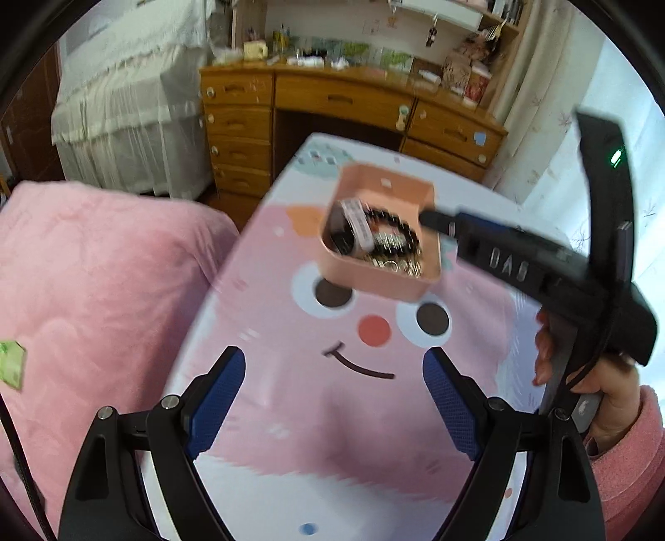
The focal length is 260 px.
1. How far into the scene is the surface at (197, 172), counting from the camera, in mm? Digits only.
1084
2. How much distance lies between the surface at (349, 466) and the surface at (492, 171), point to point, in mm? Digits only.
1001
3. Tell me the distance from the camera to the surface at (349, 466). Report lengths in mm. Digits only.
175
